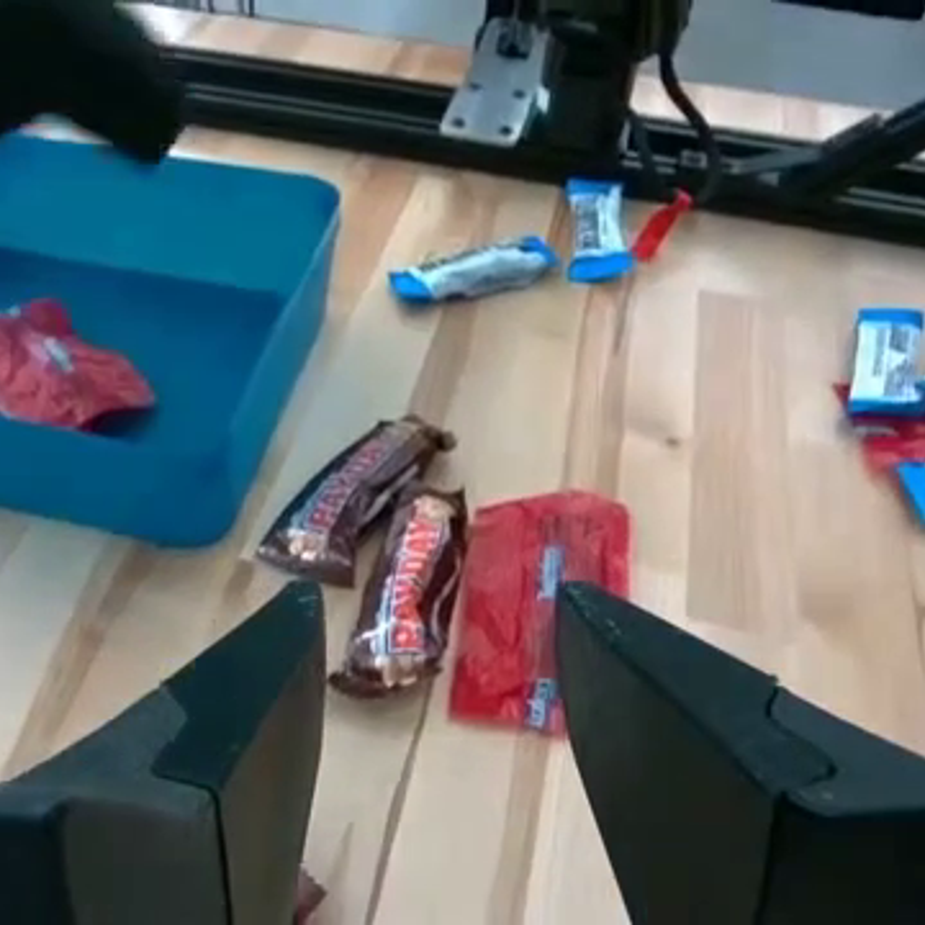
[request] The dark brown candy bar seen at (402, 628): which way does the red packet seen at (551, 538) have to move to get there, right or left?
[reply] Left.
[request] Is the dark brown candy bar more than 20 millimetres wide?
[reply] Yes.
